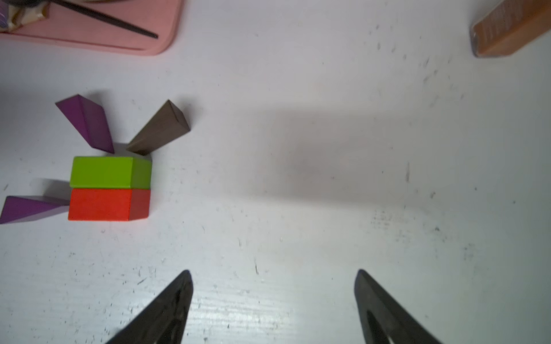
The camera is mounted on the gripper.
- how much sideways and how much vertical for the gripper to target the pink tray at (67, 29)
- left by 26.2 centimetres / up by 12.8 centimetres
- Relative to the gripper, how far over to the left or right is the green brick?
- left by 17.4 centimetres
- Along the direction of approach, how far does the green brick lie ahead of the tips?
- approximately 10.5 centimetres
